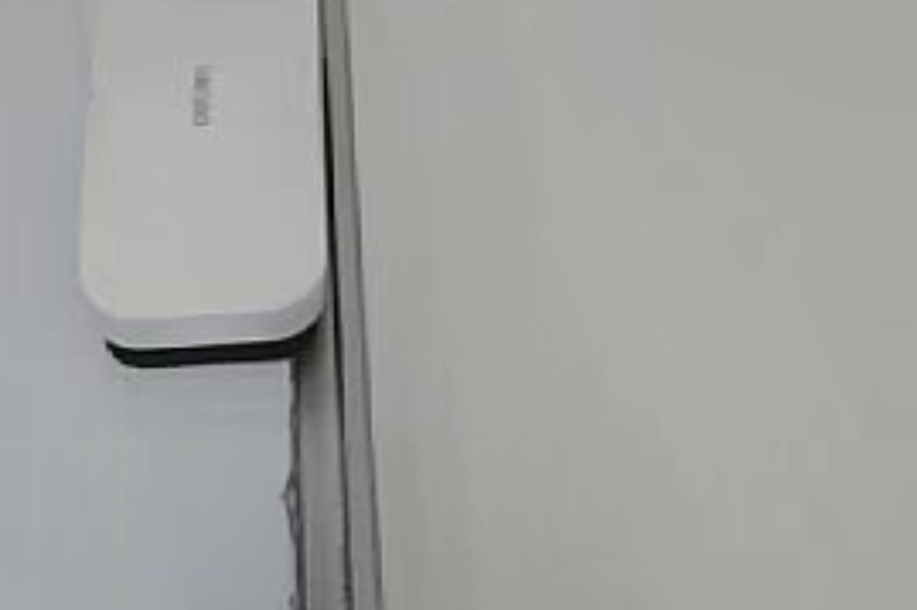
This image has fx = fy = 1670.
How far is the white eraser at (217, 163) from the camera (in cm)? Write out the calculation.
Physical span ≈ 6.2 cm
Edges: (86, 169), (321, 159)
Span in the image = √((321 - 86)² + (169 - 159)²) = 235 px
Depth = focal length × physical span / span in the image = 1670 × 6.2 / 235 = 44.1 cm
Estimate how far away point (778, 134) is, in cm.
46.8
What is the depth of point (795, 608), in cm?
37.8
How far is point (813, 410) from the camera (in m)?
0.41
